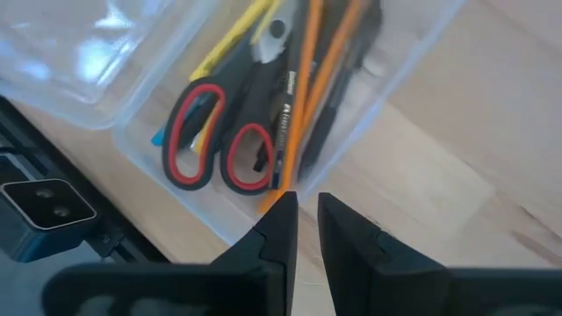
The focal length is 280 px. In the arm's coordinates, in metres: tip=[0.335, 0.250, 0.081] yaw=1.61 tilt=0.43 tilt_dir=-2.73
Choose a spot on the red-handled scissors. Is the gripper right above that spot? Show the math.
Red-handled scissors: pixel (250, 71)
Spot straight below the gripper: (317, 189)
Error right in the image ≈ -0.044 m
Error up in the image ≈ 0.081 m
Image right, in the arm's axes = (cos(yaw), sin(yaw)) = (cos(1.61), sin(1.61)) = (-0.039, 0.999)
Image up, in the arm's axes = (-sin(yaw), cos(yaw)) = (-0.999, -0.039)
Move = error right * image right + error up * image up = -0.044 * (-0.039, 0.999) + 0.081 * (-0.999, -0.039) = (-0.079, -0.047) m
New position = tip + move = (0.335, 0.250) + (-0.079, -0.047) = (0.256, 0.203) m
Distance to move = sqrt((-0.079)^2 + (-0.047)^2) = 0.092 m
Lined up (within 0.02 m)? 0.092 >= 0.02, so no
